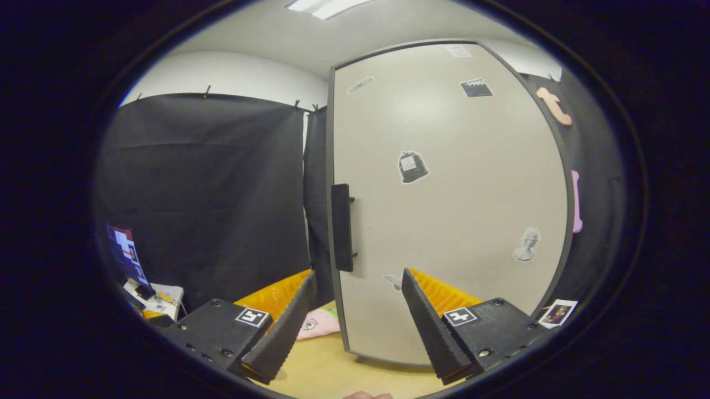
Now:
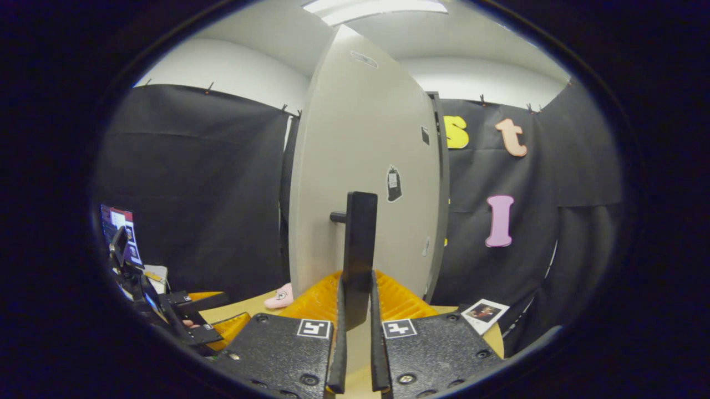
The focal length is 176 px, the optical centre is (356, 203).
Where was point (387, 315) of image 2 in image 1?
on the gripper
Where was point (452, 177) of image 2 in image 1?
hidden
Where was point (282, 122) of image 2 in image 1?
[297, 119]
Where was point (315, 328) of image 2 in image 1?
on the gripper
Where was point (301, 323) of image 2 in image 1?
on the gripper
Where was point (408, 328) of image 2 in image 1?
on the gripper
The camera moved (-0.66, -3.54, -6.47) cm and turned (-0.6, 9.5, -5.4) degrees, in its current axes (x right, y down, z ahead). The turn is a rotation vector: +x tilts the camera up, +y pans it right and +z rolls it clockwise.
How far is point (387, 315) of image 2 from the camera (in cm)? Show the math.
In image 1: it moves with the camera, so can't triangulate
Depth by eye ≈ 7.2 cm
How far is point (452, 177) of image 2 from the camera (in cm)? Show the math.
In image 1: hidden, so can't triangulate
Depth by eye ≈ 80.7 cm
